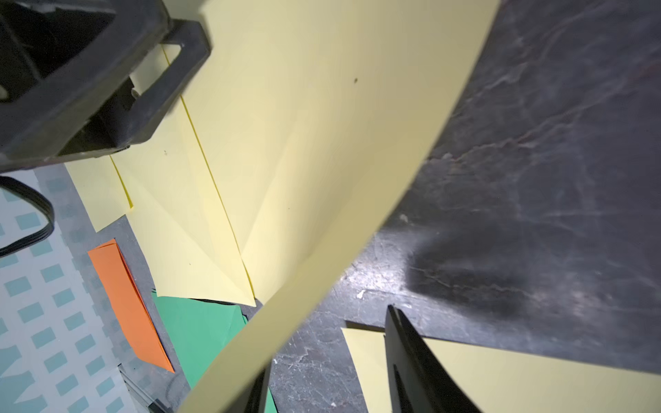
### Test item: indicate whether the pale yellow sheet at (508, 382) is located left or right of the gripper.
right

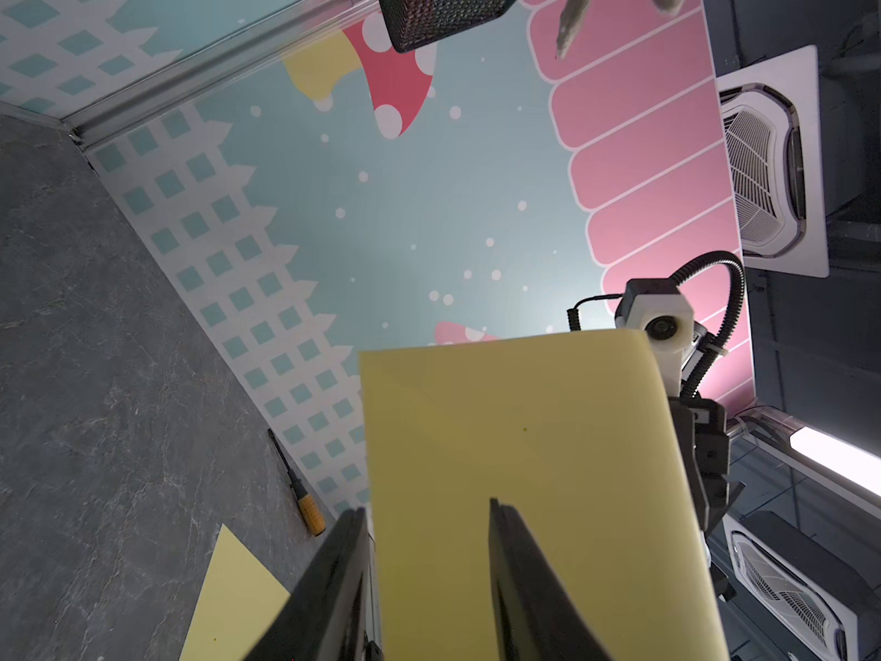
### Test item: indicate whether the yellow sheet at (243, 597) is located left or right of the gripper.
left

